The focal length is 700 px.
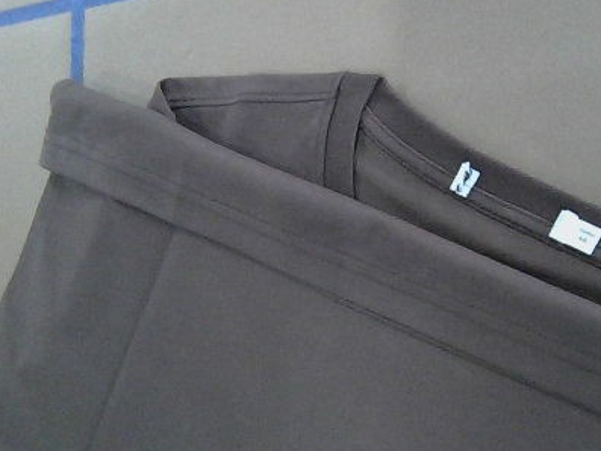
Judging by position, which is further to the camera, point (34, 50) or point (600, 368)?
point (34, 50)

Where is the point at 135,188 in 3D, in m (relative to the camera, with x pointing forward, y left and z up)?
(0.397, 0.090, 0.020)

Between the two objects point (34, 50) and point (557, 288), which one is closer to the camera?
point (557, 288)

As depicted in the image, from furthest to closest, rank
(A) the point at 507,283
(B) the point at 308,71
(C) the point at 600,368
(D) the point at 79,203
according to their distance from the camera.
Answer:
(D) the point at 79,203
(B) the point at 308,71
(A) the point at 507,283
(C) the point at 600,368

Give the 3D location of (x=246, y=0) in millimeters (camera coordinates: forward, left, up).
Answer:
(373, 28, 117)

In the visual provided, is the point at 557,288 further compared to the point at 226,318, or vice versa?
the point at 226,318

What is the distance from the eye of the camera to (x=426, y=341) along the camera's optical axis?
1.028ft

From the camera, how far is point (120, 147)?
15.91 inches

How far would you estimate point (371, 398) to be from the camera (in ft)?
1.060

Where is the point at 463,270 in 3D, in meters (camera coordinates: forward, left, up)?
(0.307, -0.073, -0.020)

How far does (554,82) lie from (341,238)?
12.0 cm

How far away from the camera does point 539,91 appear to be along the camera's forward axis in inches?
11.78

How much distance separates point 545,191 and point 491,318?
2.36 inches

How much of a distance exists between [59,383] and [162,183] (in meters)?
0.130

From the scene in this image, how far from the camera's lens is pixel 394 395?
0.318 m

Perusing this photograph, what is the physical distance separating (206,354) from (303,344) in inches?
2.22

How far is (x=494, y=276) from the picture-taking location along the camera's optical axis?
0.300m

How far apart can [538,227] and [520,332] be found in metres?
0.046

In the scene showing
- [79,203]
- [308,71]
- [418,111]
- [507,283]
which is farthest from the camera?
[79,203]

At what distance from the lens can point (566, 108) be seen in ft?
0.962

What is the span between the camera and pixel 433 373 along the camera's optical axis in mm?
311

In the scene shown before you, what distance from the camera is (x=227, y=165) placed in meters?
0.367

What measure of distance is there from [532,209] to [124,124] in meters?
0.230
